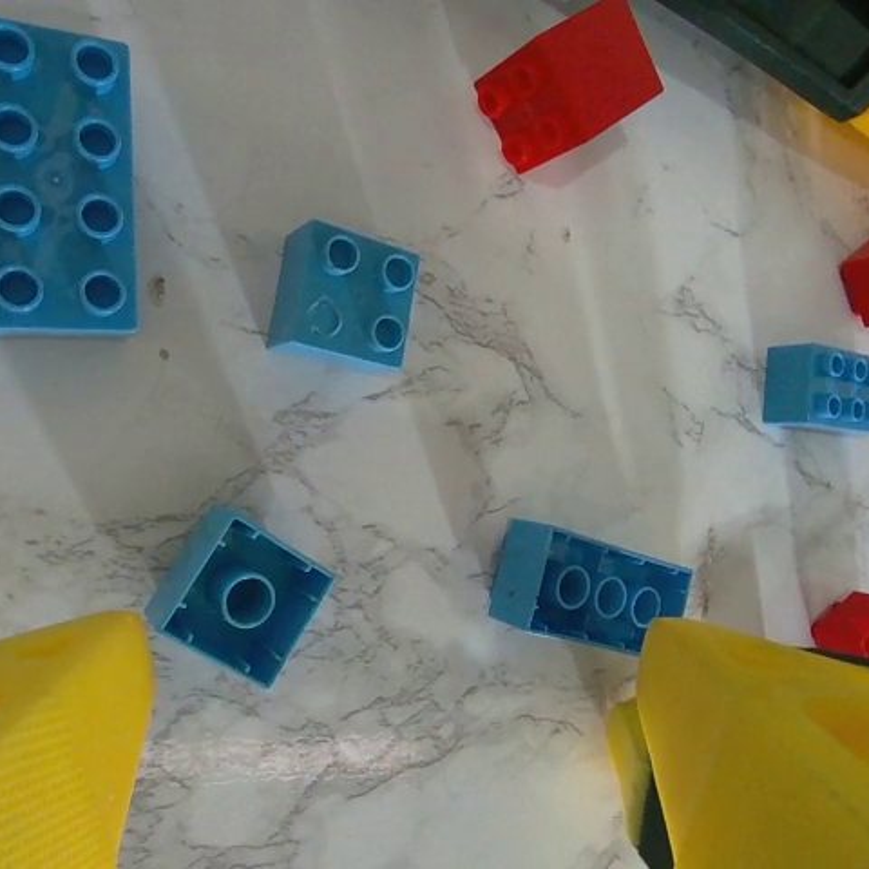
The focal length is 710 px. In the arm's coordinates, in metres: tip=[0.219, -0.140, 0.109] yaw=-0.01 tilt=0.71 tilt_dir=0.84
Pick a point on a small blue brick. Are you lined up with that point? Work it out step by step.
Small blue brick: at (241, 591)
Going straight down, the gripper lands at: (221, 553)
Offset right in the image ≈ 0.005 m
Offset up in the image ≈ -0.010 m
Image right, in the arm's axes = (cos(yaw), sin(yaw)) = (cos(-0.01), sin(-0.01)) = (1.000, -0.010)
Image up, in the arm's axes = (-sin(yaw), cos(yaw)) = (0.010, 1.000)
Move = offset right × image right + offset up × image up = 0.005 × (1.000, -0.010) + (-0.010) × (0.010, 1.000) = (0.005, -0.010) m
New position = tip + move = (0.219, -0.140) + (0.005, -0.010) = (0.224, -0.150) m
Length of the move = √(0.005² + (-0.010)²) = 0.011 m
Lined up (within 0.02 m)? 0.011 < 0.02, so yes
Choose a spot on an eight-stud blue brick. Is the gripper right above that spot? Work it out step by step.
Eight-stud blue brick: at (53, 176)
Going straight down, the gripper lands at: (221, 553)
Offset right in the image ≈ -0.038 m
Offset up in the image ≈ 0.082 m
Image right, in the arm's axes = (cos(yaw), sin(yaw)) = (cos(-0.01), sin(-0.01)) = (1.000, -0.010)
Image up, in the arm's axes = (-sin(yaw), cos(yaw)) = (0.010, 1.000)
Move = offset right × image right + offset up × image up = -0.038 × (1.000, -0.010) + 0.082 × (0.010, 1.000) = (-0.037, 0.082) m
New position = tip + move = (0.219, -0.140) + (-0.037, 0.082) = (0.182, -0.058) m
Length of the move = √((-0.037)² + 0.082²) = 0.090 m
Lined up (within 0.02 m)? 0.090 ≥ 0.02, so no
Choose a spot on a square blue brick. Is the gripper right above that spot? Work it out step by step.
Square blue brick: at (341, 296)
Going straight down, the gripper lands at: (221, 553)
Offset right in the image ≈ 0.028 m
Offset up in the image ≈ 0.063 m
Image right, in the arm's axes = (cos(yaw), sin(yaw)) = (cos(-0.01), sin(-0.01)) = (1.000, -0.010)
Image up, in the arm's axes = (-sin(yaw), cos(yaw)) = (0.010, 1.000)
Move = offset right × image right + offset up × image up = 0.028 × (1.000, -0.010) + 0.063 × (0.010, 1.000) = (0.029, 0.063) m
New position = tip + move = (0.219, -0.140) + (0.029, 0.063) = (0.248, -0.077) m
Length of the move = √(0.029² + 0.063²) = 0.069 m
Lined up (within 0.02 m)? 0.069 ≥ 0.02, so no
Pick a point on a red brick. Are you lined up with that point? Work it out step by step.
Red brick: at (571, 82)
Going straight down, the gripper lands at: (221, 553)
Offset right in the image ≈ 0.092 m
Offset up in the image ≈ 0.127 m
Image right, in the arm's axes = (cos(yaw), sin(yaw)) = (cos(-0.01), sin(-0.01)) = (1.000, -0.010)
Image up, in the arm's axes = (-sin(yaw), cos(yaw)) = (0.010, 1.000)
Move = offset right × image right + offset up × image up = 0.092 × (1.000, -0.010) + 0.127 × (0.010, 1.000) = (0.093, 0.126) m
New position = tip + move = (0.219, -0.140) + (0.093, 0.126) = (0.312, -0.014) m
Length of the move = √(0.093² + 0.126²) = 0.157 m
Lined up (within 0.02 m)? 0.157 ≥ 0.02, so no
